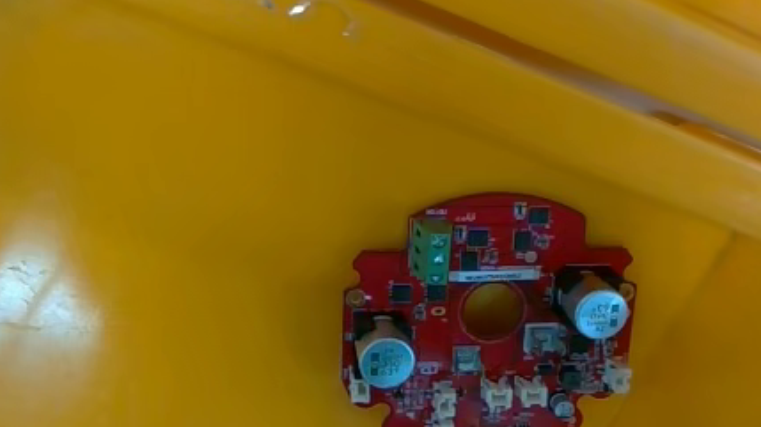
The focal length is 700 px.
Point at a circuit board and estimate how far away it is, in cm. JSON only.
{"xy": [481, 330], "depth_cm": 22.0}
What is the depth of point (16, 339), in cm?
21.6
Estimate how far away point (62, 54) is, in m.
0.183
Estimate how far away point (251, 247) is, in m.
0.209
